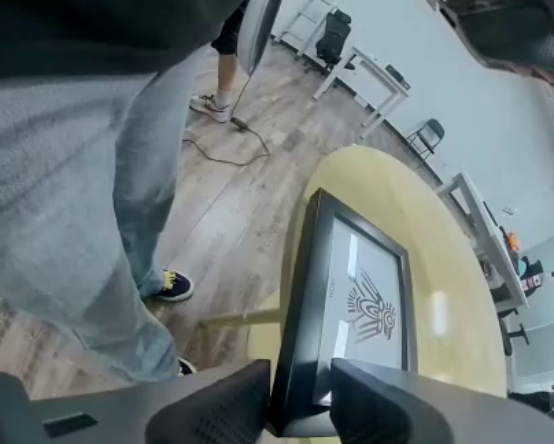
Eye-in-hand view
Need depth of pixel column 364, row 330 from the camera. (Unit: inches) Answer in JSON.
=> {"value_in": 4.2}
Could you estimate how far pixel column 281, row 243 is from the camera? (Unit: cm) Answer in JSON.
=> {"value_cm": 107.8}
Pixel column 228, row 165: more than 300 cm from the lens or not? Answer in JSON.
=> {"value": false}
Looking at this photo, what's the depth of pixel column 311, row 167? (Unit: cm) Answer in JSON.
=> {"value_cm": 156.5}
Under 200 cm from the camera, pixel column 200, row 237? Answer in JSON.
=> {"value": true}
